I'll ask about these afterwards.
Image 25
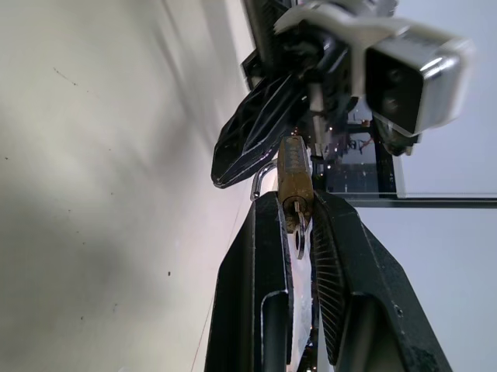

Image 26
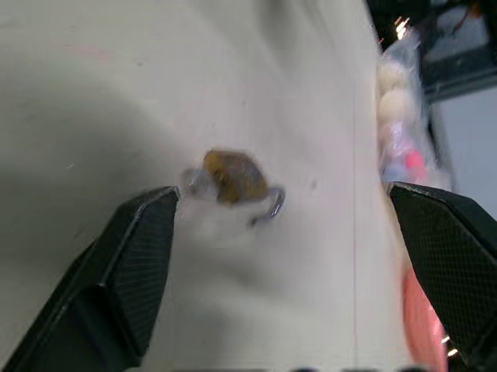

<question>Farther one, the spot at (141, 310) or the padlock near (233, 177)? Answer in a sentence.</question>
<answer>Comparing the spot at (141, 310) with the padlock near (233, 177), the object at greater depth is the padlock near (233, 177).</answer>
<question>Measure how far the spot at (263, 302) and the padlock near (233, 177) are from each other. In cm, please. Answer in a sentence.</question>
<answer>Going straight from the spot at (263, 302) to the padlock near (233, 177) covers 6.6 cm.</answer>
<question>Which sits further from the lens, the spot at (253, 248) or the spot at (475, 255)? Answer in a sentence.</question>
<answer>Of the pair the spot at (475, 255) and the spot at (253, 248), the one farther out is the spot at (253, 248).</answer>
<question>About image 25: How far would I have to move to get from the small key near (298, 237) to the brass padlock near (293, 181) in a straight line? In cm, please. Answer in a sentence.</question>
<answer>The brass padlock near (293, 181) lies at a distance from the small key near (298, 237) of about 1.8 cm.</answer>
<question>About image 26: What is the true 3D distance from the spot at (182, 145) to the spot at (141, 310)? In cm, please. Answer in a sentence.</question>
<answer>The spot at (182, 145) and the spot at (141, 310) sit about 6.4 cm from each other.</answer>
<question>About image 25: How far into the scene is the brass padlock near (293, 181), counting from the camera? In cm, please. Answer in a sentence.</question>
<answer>The brass padlock near (293, 181) sits 9.7 cm from the camera.</answer>
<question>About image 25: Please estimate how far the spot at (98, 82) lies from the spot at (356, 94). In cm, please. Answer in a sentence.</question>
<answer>The spot at (98, 82) and the spot at (356, 94) sit about 12.7 cm from each other.</answer>
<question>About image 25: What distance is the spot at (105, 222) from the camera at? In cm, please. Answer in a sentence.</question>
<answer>The distance from the camera to the spot at (105, 222) comes out to 14.5 cm.</answer>
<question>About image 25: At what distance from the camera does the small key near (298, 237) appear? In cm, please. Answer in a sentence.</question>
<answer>The depth of the small key near (298, 237) is 9.6 cm.</answer>
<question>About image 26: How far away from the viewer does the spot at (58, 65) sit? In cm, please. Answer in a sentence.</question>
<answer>As far as I can tell, the spot at (58, 65) is 8.2 cm from the camera.</answer>
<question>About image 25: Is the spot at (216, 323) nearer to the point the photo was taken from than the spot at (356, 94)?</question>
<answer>yes</answer>
